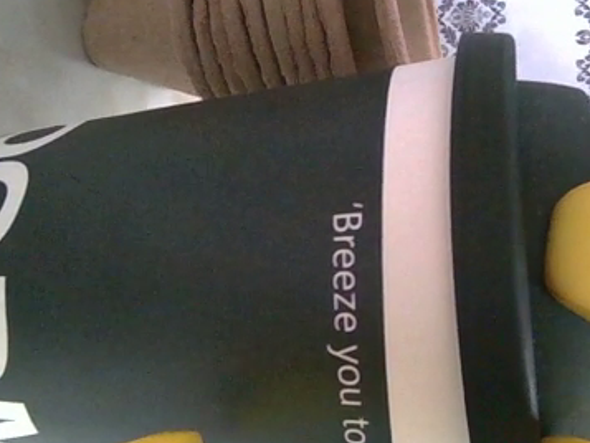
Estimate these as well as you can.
How far back from the lens is point (177, 366)? Answer in cm.
Answer: Close to 9.6 cm.
Give me the depth of point (447, 181). Answer in cm.
Answer: That's 8.3 cm.
How much more remote from the camera is point (549, 20) than point (161, 162)? Answer in cm.
Answer: Point (549, 20) is 47.2 cm farther back.
Need to know if point (252, 164) is further from the camera than point (521, 52). Answer yes or no.
Answer: No
Compute the depth of point (182, 268) in camera coordinates. Answer in cm.
Answer: About 9.5 cm from the camera.
how far between point (549, 20) and point (177, 366)
Answer in cm.
Answer: Roughly 58.1 cm in a straight line.
